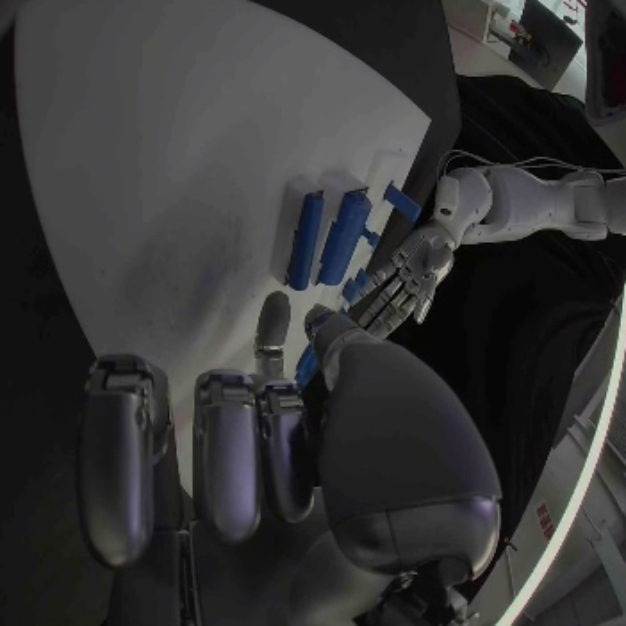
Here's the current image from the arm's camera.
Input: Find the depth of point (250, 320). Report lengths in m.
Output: Point (250, 320) sits 0.176 metres from the camera.
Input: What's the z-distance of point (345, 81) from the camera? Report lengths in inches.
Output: Seen from the camera, point (345, 81) lies at a depth of 4.7 inches.
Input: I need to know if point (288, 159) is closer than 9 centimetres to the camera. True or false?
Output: False.
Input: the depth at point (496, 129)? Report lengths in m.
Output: From the lens, point (496, 129) is about 0.957 metres away.
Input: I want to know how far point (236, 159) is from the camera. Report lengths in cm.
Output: Seen from the camera, point (236, 159) lies at a depth of 9.3 centimetres.
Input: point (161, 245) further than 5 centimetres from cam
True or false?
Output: True.
